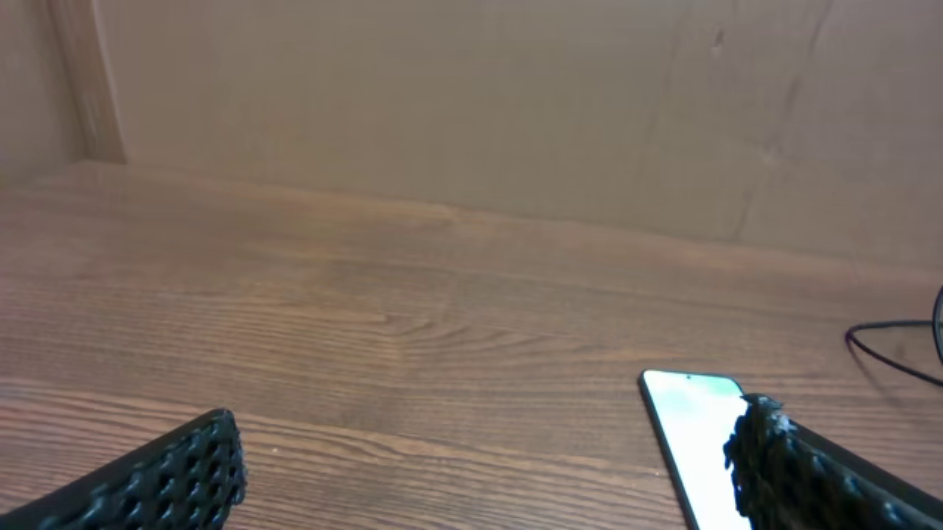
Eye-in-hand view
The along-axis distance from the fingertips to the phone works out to 189 millimeters.
